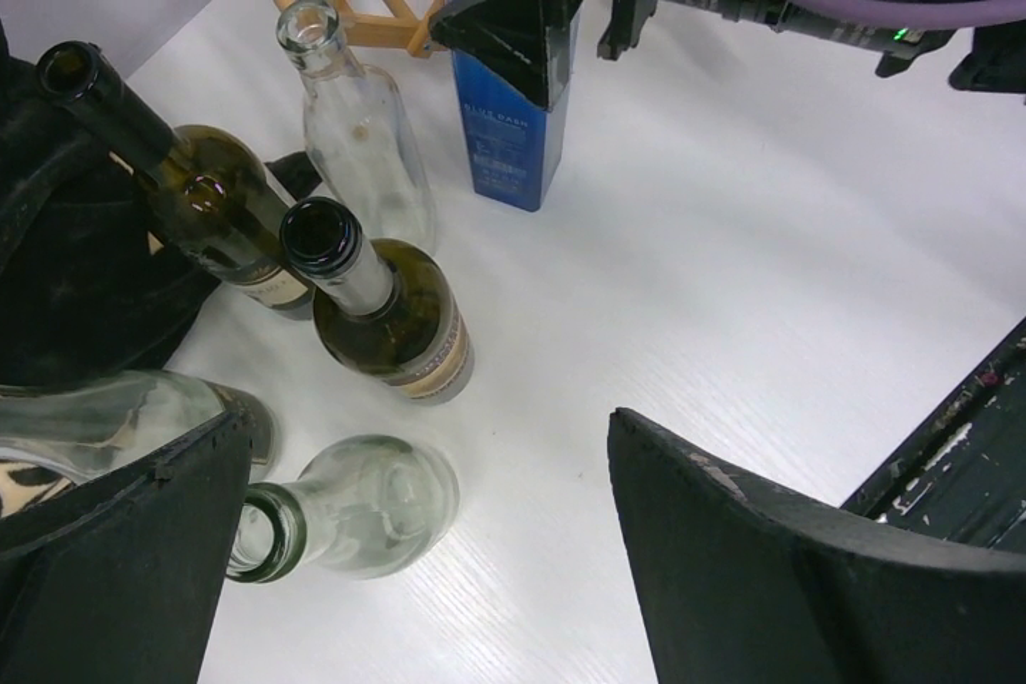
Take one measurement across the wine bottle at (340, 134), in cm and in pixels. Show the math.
Real size ≈ 6.0 cm
Edges: (305, 146), (405, 112)
Apparent size = √((405 - 305)² + (146 - 112)²) = 106 px
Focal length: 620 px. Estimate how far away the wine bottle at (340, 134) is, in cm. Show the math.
Depth = focal length × real size / apparent size = 620 × 6.0 / 106 = 35.1 cm
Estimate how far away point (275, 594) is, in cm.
47.8
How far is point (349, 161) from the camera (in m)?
0.34
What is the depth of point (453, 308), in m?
0.34
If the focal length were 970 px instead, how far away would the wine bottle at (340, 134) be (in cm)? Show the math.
Depth = focal length × real size / apparent size = 970 × 6.0 / 106 = 54.9 cm
